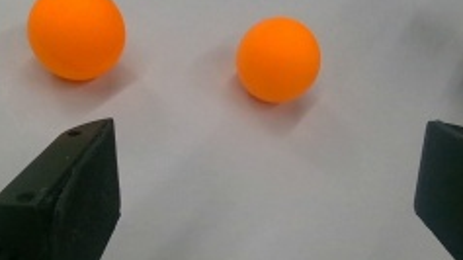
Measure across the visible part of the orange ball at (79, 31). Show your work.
Actual size ~ 3.8 cm
Endpoints: (28, 31), (124, 31)
Size in the image = 124 - 28 = 96 px
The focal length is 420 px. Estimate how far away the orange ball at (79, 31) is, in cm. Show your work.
Depth = focal length * actual size / size in the image = 420 * 3.8 / 96 = 16.6 cm
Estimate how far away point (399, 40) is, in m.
0.28
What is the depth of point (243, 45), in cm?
20.0
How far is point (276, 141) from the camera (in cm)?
20.1
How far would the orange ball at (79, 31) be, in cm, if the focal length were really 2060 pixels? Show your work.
Depth = focal length * actual size / size in the image = 2060 * 3.8 / 96 = 81.5 cm
